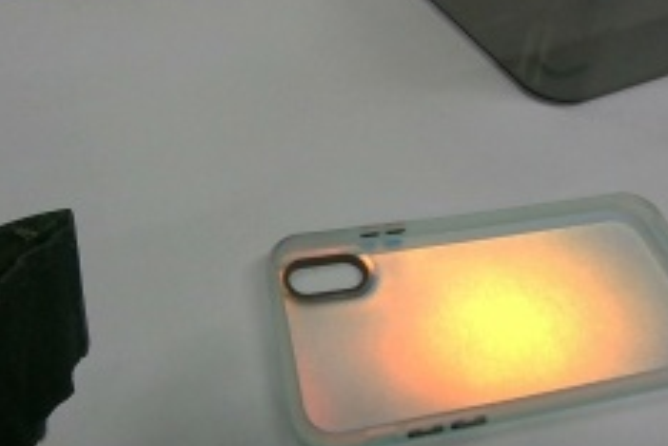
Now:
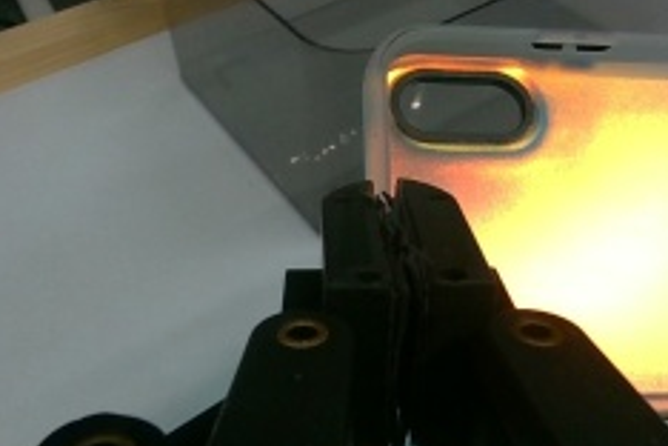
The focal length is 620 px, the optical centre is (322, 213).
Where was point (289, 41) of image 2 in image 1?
out of view
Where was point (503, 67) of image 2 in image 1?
moved
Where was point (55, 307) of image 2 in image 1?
[282, 115]
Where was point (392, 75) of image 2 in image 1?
moved
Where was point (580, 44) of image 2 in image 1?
moved
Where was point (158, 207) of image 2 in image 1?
[369, 55]
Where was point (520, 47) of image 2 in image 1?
moved
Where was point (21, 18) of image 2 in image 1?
out of view
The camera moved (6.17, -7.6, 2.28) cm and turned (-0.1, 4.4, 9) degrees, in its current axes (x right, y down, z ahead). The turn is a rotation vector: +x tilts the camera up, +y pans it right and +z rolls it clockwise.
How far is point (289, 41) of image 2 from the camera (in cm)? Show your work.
In image 1: out of view, so can't triangulate
Depth by eye ≈ 19.9 cm
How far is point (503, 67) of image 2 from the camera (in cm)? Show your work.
In image 1: it moved, so can't triangulate
Depth by eye ≈ 10.7 cm
